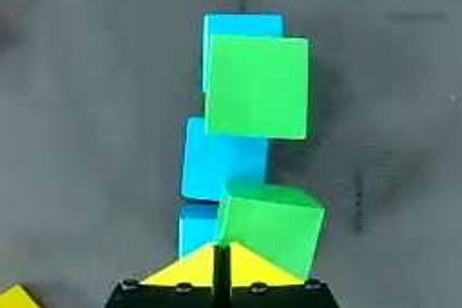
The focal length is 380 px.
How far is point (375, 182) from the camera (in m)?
0.164
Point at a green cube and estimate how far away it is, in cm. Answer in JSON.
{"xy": [258, 75], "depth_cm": 11.0}
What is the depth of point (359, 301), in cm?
16.0
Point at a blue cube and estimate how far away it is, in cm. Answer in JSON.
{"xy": [218, 22], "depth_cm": 14.0}
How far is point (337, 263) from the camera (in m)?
0.162
